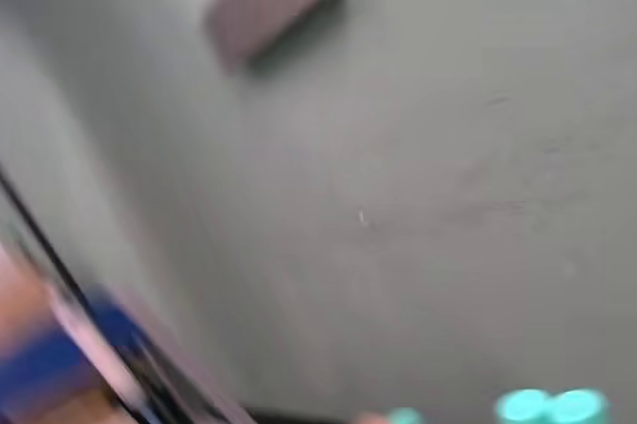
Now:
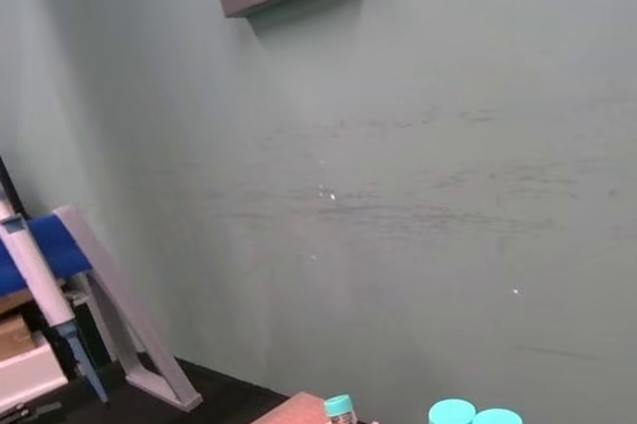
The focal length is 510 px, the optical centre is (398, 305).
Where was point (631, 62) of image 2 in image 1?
out of view
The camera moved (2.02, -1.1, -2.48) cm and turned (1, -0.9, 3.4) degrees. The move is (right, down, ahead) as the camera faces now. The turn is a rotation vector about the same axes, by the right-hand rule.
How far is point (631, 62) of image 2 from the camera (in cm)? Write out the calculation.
Match in image 1: out of view, so can't triangulate
Estimated depth ≈ 52.2 cm
